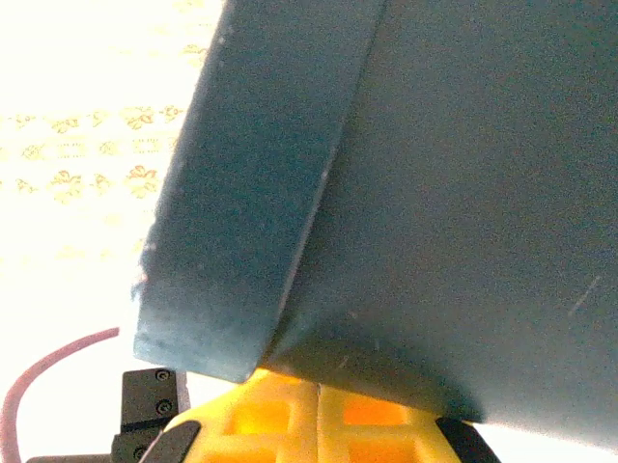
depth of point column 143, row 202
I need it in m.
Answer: Roughly 0.724 meters.
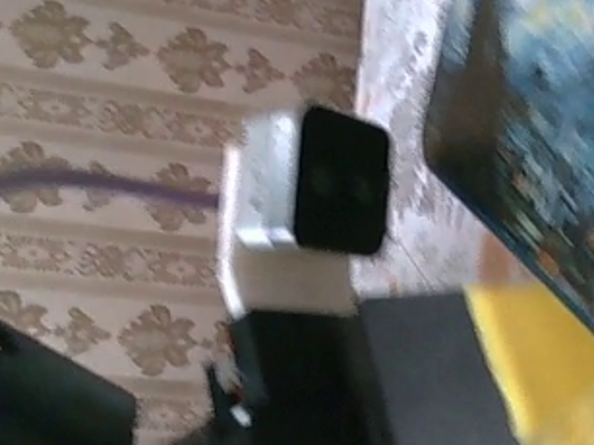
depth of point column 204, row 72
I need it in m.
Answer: Roughly 0.804 meters.
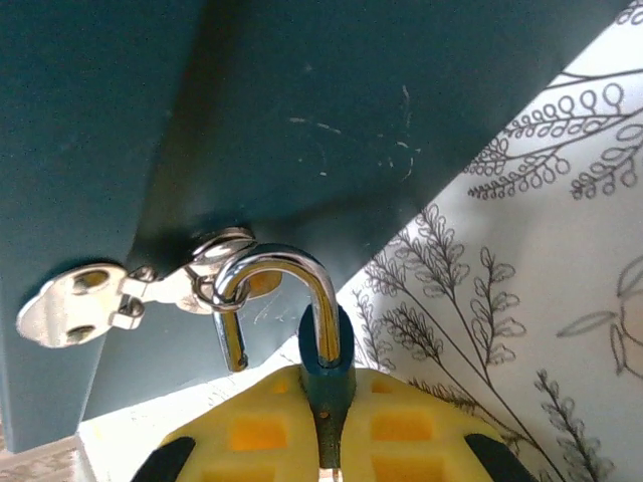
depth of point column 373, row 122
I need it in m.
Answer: Roughly 0.061 meters.
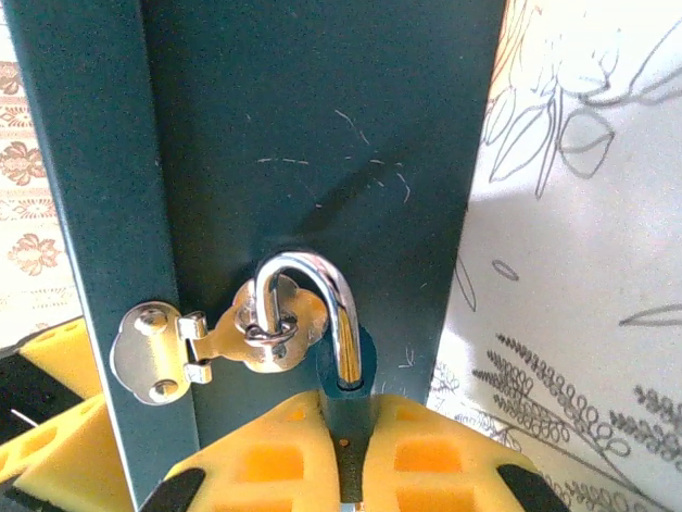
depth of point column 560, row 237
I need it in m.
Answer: Roughly 0.068 meters.
